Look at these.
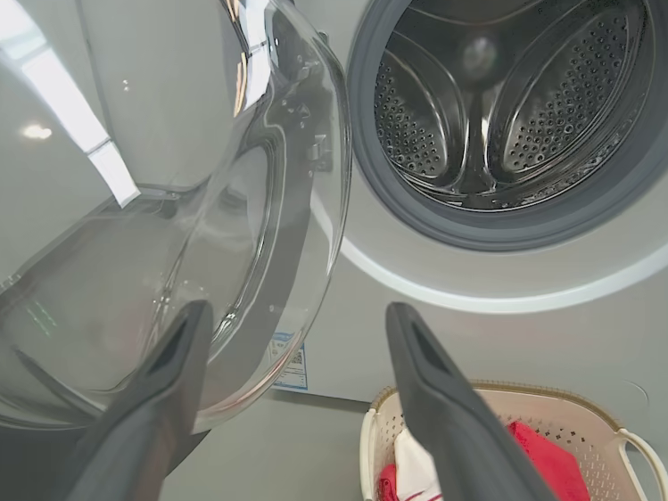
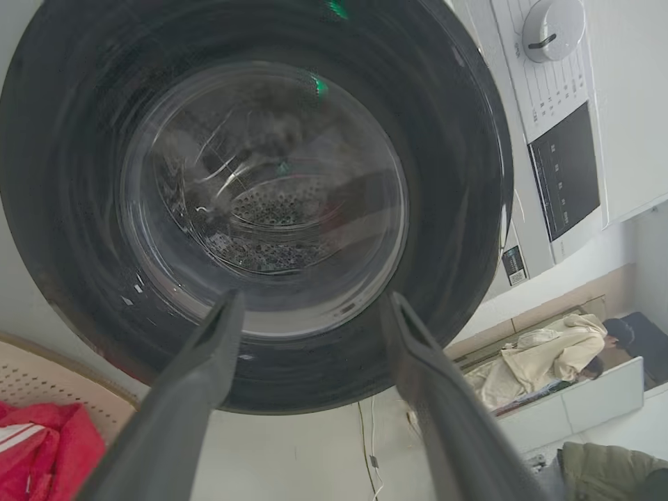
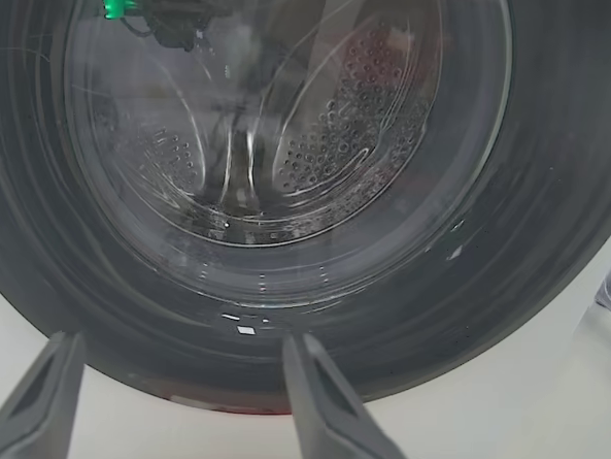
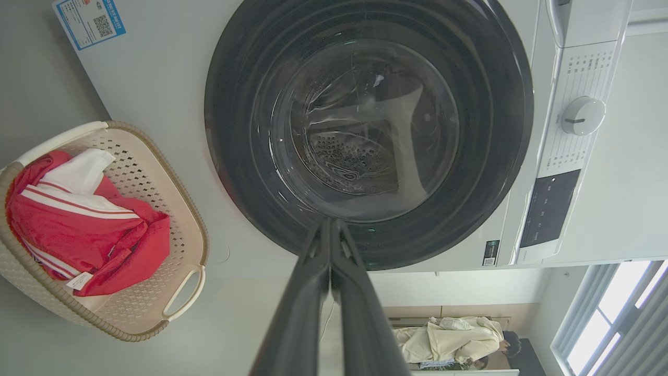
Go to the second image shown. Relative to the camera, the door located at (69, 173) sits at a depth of 0.272 meters.
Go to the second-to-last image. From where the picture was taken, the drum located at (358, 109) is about 0.377 meters away.
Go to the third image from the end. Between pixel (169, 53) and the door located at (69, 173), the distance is 0.132 meters.
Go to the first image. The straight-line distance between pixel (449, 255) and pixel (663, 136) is 0.219 meters.
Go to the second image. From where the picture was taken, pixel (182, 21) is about 0.234 meters away.
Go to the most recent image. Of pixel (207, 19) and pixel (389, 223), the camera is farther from pixel (389, 223).
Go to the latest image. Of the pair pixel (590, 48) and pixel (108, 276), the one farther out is pixel (108, 276).
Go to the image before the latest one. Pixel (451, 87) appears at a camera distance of 0.365 meters.
